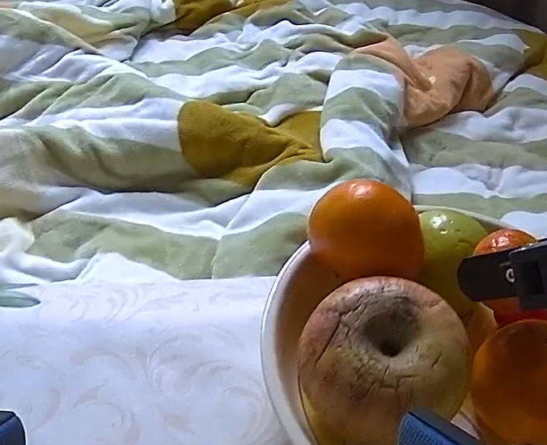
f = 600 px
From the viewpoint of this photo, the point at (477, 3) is 133.8 centimeters away.
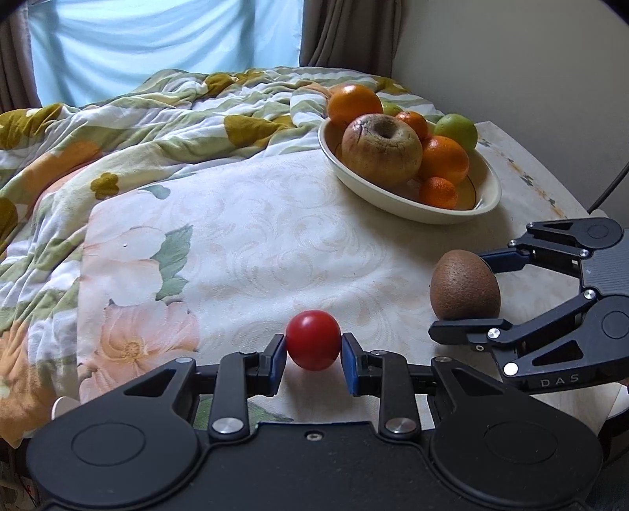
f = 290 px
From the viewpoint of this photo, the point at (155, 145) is 52.3 centimeters away.
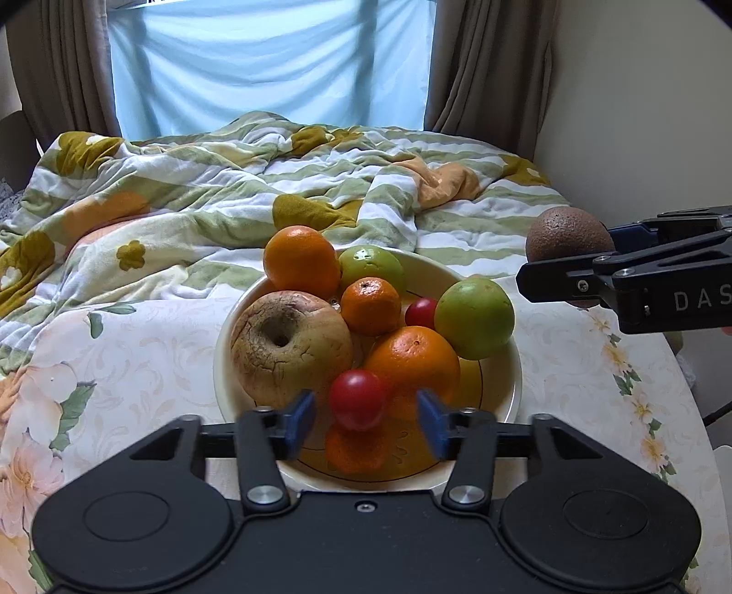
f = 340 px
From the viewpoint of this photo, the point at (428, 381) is 18.1 centimeters away.
